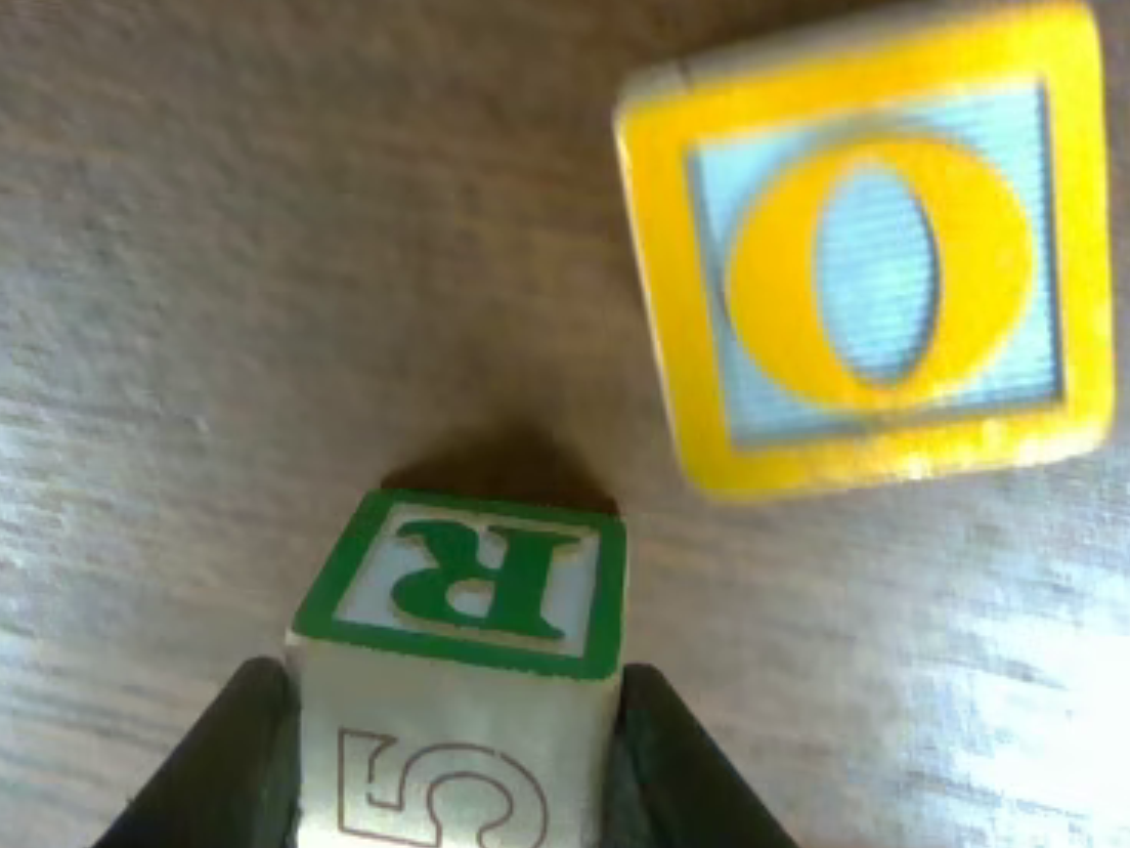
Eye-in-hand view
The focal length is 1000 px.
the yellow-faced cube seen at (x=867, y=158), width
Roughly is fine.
32 mm

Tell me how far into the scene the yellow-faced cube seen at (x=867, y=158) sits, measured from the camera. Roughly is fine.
69 mm

